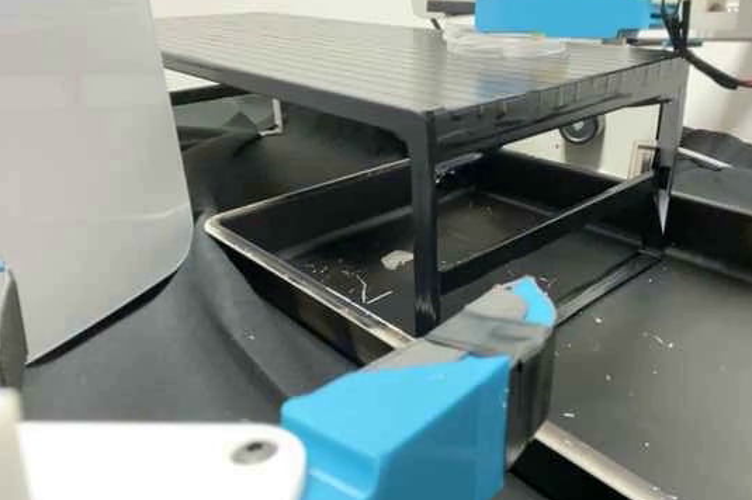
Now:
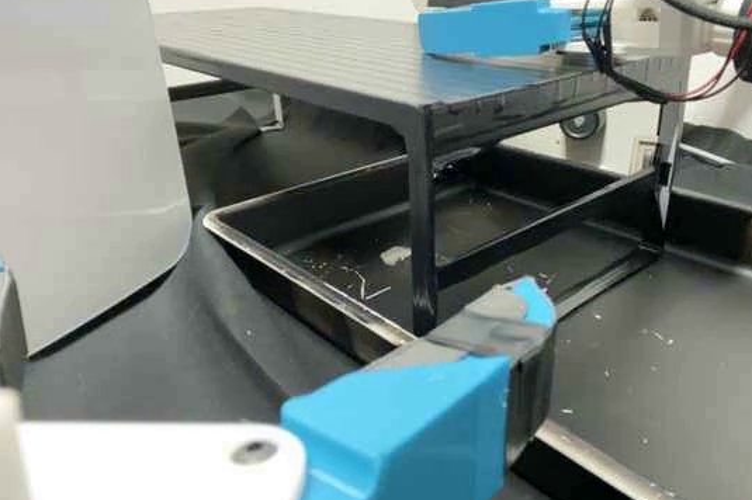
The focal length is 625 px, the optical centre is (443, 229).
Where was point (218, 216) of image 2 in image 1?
[219, 221]
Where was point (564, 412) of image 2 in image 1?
[566, 415]
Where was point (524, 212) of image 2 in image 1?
[526, 216]
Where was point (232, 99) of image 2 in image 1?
[232, 103]
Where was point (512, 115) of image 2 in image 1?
[513, 121]
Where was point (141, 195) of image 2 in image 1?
[143, 201]
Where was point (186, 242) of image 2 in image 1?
[187, 247]
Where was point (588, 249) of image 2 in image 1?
[588, 253]
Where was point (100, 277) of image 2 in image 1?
[102, 282]
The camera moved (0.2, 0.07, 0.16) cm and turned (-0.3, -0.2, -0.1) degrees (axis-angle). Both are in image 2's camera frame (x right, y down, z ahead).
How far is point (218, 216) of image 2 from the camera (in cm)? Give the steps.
In image 1: (219, 221)
Lens distortion: small
With the camera's turn undone = (219, 221) rotated by (0.3, 0.2, 0.1) degrees = (221, 217)
Shift in x = 221 - 218 = 3 px, too small to triangulate
Estimated depth: about 42.7 cm
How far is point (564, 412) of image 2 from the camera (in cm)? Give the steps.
In image 1: (566, 415)
Lens distortion: small
With the camera's turn undone = (566, 415) rotated by (0.3, 0.2, 0.1) degrees = (568, 412)
Shift in x = 568 - 564 = 4 px, too small to triangulate
Estimated depth: about 31.3 cm
